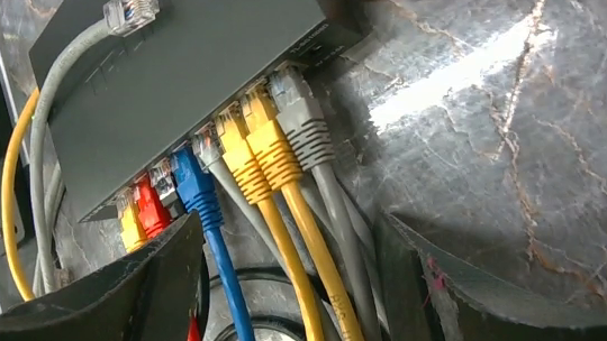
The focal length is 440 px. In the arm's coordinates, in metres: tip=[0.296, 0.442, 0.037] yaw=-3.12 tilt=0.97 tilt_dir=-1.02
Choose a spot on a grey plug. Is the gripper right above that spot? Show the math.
Grey plug: pixel (301, 125)
Going straight down, the gripper lands at: (293, 224)
Error right in the picture ~ 0.004 m
Error up in the picture ~ 0.034 m
Picture right, in the arm's axes = (cos(yaw), sin(yaw)) = (cos(-3.12), sin(-3.12)) = (-1.000, -0.022)
Picture up, in the arm's axes = (-sin(yaw), cos(yaw)) = (0.022, -1.000)
Move = error right * picture right + error up * picture up = 0.004 * (-1.000, -0.022) + 0.034 * (0.022, -1.000) = (-0.003, -0.034) m
Goal = tip + move = (0.296, 0.442) + (-0.003, -0.034) = (0.293, 0.408) m
Length of the move = sqrt((-0.003)**2 + (-0.034)**2) = 0.034 m
Lined up (within 0.02 m)? 0.034 >= 0.02, so no
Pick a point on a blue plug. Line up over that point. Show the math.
Blue plug: pixel (197, 186)
Going straight down, the gripper lands at: (293, 224)
Error right in the picture ~ -0.044 m
Error up in the picture ~ 0.010 m
Picture right, in the arm's axes = (cos(yaw), sin(yaw)) = (cos(-3.12), sin(-3.12)) = (-1.000, -0.022)
Picture up, in the arm's axes = (-sin(yaw), cos(yaw)) = (0.022, -1.000)
Move = error right * picture right + error up * picture up = -0.044 * (-1.000, -0.022) + 0.010 * (0.022, -1.000) = (0.044, -0.009) m
Goal = tip + move = (0.296, 0.442) + (0.044, -0.009) = (0.340, 0.433) m
Length of the move = sqrt(0.044**2 + (-0.009)**2) = 0.045 m
Lined up before the move (within 0.02 m)? 0.045 >= 0.02, so no
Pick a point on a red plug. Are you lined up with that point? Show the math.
Red plug: pixel (149, 209)
Going straight down, the gripper lands at: (293, 224)
Error right in the picture ~ -0.074 m
Error up in the picture ~ -0.001 m
Picture right, in the arm's axes = (cos(yaw), sin(yaw)) = (cos(-3.12), sin(-3.12)) = (-1.000, -0.022)
Picture up, in the arm's axes = (-sin(yaw), cos(yaw)) = (0.022, -1.000)
Move = error right * picture right + error up * picture up = -0.074 * (-1.000, -0.022) + (-0.001) * (0.022, -1.000) = (0.074, 0.003) m
Goal = tip + move = (0.296, 0.442) + (0.074, 0.003) = (0.370, 0.445) m
Length of the move = sqrt(0.074**2 + 0.003**2) = 0.074 m
Lined up (within 0.02 m)? 0.074 >= 0.02, so no
